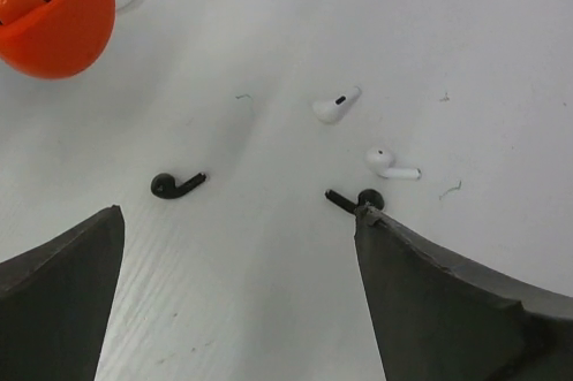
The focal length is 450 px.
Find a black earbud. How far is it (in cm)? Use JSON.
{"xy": [164, 187], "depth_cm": 25.9}
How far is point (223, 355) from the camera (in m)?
0.237
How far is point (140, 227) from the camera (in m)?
0.262
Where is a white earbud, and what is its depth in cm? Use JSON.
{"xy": [381, 162], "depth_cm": 25.8}
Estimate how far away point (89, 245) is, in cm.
11.5
